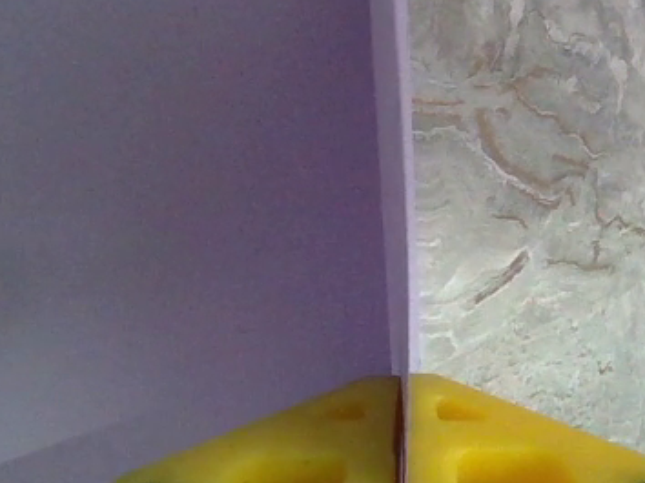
- In which direction and by how much should the end effector translate sideways to align with the lilac paper sheet at 97,157 (cm)?
- 4.2 centimeters left
- Up or down, in the image from the gripper's camera, to point the fingers at the lilac paper sheet at 97,157?
- Up
